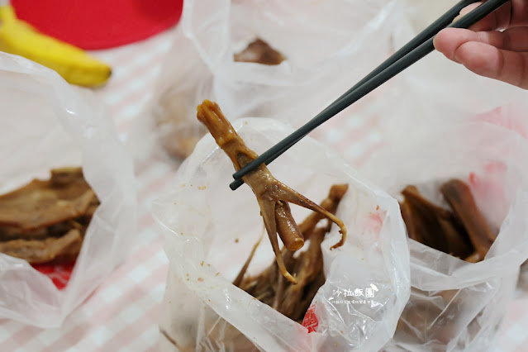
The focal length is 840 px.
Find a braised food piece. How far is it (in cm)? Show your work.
Pixel: (264, 187)
Opposite edges: (202, 103), (331, 247)
Apparent size = √((331 − 202)² + (247 − 103)²) = 193 px
Real size ≈ 11.0 cm
Depth = focal length × real size / apparent size = 840 × 11.0 / 193 = 47.9 cm
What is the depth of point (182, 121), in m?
0.67
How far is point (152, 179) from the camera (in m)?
0.68
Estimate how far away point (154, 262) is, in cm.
63.5
